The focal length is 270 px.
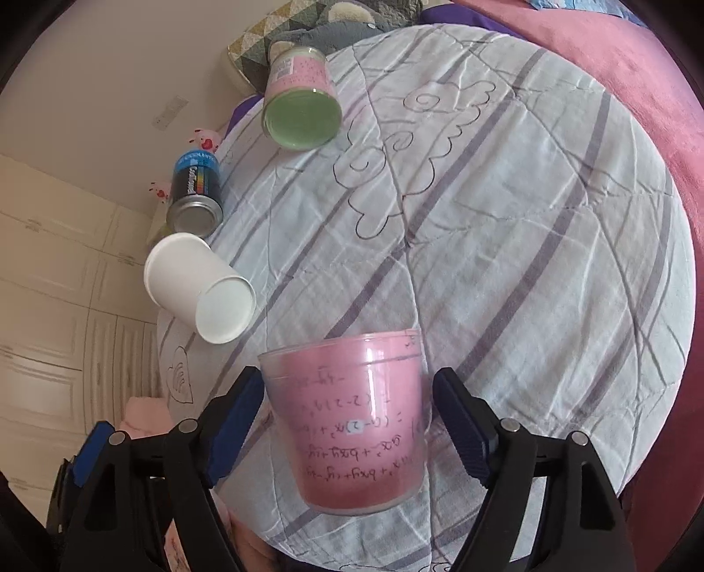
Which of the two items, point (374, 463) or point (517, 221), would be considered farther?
point (517, 221)

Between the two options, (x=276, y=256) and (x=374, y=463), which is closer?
(x=374, y=463)

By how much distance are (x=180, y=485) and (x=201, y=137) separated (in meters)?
1.303

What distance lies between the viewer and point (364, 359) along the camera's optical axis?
3.47 inches

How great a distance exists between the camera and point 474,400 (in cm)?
8.4

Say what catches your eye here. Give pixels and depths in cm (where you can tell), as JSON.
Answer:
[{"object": "striped quilt", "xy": [506, 264], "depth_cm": 11.0}, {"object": "tipped white paper cup", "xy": [200, 287], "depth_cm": 15.9}, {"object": "pink clear plastic cup", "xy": [348, 423]}]

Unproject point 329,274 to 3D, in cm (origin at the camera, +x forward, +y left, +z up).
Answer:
(16.4, 1.0, 1.6)

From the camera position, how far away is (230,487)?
0.170 m

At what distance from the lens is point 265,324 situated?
0.608ft

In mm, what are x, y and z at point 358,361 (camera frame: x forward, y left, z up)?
(88, -4, -19)

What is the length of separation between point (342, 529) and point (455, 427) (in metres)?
0.101

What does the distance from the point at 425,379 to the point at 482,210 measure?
0.291ft

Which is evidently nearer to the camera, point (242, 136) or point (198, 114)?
point (242, 136)

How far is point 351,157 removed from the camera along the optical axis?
18.0 cm

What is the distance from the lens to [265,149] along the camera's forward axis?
255 mm

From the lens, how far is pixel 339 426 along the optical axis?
8.6 centimetres

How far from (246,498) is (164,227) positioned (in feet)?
4.770

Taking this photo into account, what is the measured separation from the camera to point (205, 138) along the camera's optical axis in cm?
92.3
